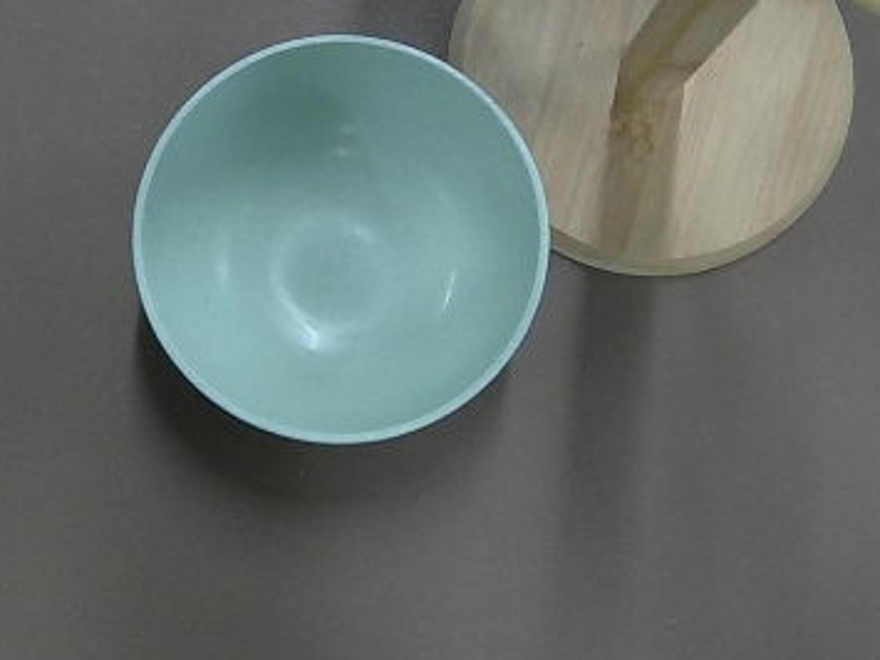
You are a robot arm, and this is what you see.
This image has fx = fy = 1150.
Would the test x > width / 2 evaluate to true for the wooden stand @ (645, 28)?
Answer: yes
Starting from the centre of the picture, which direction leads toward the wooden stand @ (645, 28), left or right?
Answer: right
